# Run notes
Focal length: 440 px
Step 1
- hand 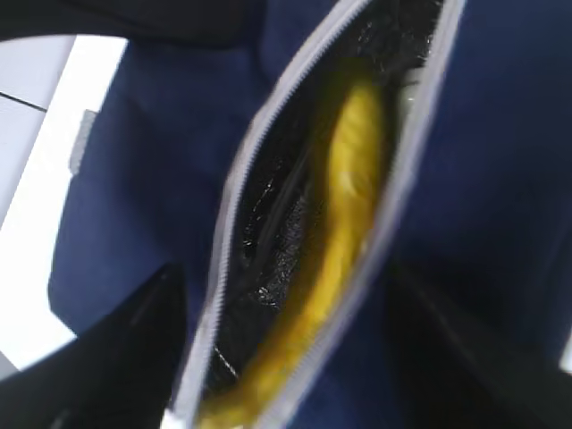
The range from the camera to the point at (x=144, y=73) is 0.135 m.
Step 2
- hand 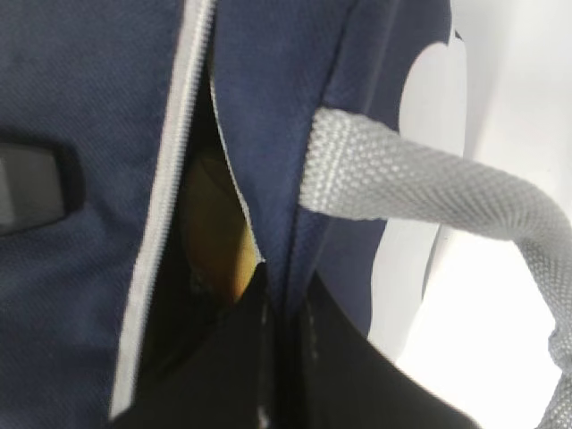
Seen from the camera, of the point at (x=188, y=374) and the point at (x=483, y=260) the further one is the point at (x=483, y=260).
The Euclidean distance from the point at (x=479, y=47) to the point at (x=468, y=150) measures 0.079 m.
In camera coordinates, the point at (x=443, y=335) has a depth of 0.320 m.
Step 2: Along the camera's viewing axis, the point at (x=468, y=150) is 0.328 m out.
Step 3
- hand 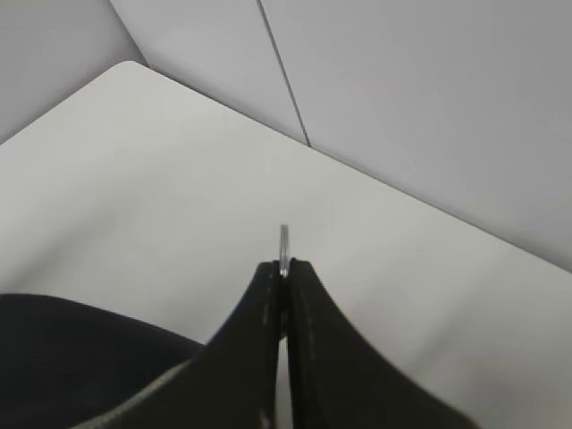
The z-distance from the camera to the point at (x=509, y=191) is 0.259 m.
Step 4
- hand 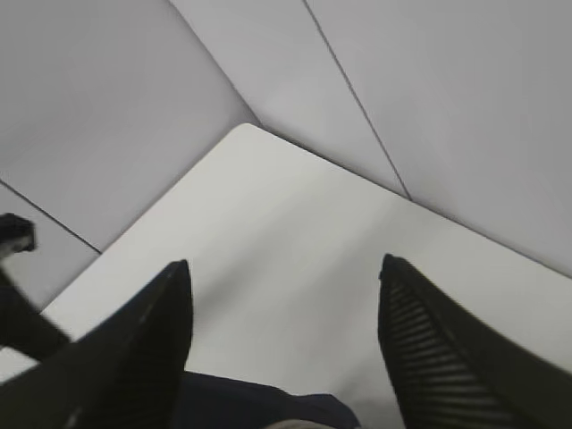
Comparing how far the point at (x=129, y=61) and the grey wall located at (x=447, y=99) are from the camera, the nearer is the grey wall located at (x=447, y=99).
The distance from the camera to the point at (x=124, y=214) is 0.744 m.
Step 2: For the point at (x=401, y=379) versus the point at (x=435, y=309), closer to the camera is the point at (x=401, y=379).
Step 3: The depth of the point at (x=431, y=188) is 0.317 m.
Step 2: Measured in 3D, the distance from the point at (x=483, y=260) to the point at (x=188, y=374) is 0.291 m.
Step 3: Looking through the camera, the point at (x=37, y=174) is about 0.541 m away.
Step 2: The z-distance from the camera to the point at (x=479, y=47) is 0.335 m.
